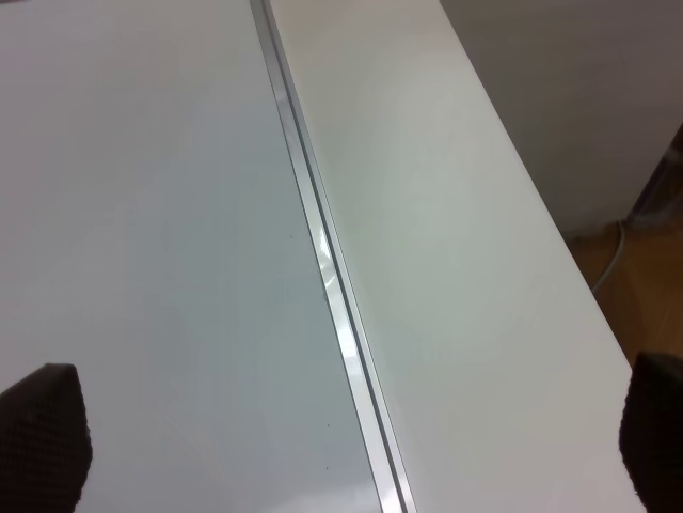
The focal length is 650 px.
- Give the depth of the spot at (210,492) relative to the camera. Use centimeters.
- 33.7 centimeters
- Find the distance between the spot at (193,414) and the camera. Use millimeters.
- 362 millimeters
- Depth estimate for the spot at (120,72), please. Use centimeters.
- 53.2 centimeters
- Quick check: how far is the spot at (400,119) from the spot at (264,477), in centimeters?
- 29.2 centimeters
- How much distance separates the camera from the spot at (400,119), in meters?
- 0.511 meters
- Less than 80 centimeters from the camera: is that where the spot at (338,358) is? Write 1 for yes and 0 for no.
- 1
